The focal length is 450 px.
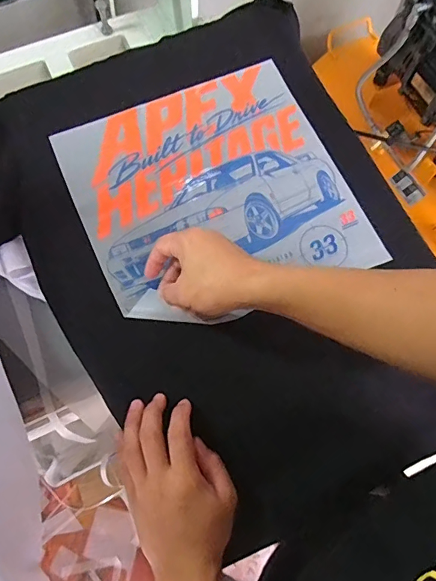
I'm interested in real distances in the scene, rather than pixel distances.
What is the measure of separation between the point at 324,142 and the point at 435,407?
0.329m

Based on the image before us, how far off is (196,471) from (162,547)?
6.7cm

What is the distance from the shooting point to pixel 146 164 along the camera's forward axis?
547 mm

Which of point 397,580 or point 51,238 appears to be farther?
point 51,238

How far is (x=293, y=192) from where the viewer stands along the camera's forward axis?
53.4cm

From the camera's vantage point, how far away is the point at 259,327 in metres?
0.485

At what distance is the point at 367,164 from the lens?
0.558m

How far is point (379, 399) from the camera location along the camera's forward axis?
0.472m

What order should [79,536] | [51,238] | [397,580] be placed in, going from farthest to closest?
[79,536], [51,238], [397,580]

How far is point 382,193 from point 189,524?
0.419m

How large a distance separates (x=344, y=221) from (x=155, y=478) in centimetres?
34.2

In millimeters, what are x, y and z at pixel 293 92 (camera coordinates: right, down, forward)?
(97, -254, 577)

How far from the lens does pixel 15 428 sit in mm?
509

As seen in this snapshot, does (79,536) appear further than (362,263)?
Yes

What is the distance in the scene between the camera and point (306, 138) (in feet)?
1.825

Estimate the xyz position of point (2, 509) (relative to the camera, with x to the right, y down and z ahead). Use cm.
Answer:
(-21.4, 21.7, 44.7)

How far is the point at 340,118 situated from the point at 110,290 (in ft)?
1.186

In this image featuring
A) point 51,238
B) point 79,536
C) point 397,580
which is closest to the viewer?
point 397,580

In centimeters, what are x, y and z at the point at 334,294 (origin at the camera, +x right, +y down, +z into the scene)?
(9.3, 0.3, 35.9)

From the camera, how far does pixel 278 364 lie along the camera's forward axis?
1.606 feet

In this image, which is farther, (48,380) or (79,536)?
(79,536)

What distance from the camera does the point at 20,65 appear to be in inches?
29.06

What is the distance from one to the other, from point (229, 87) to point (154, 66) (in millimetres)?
130
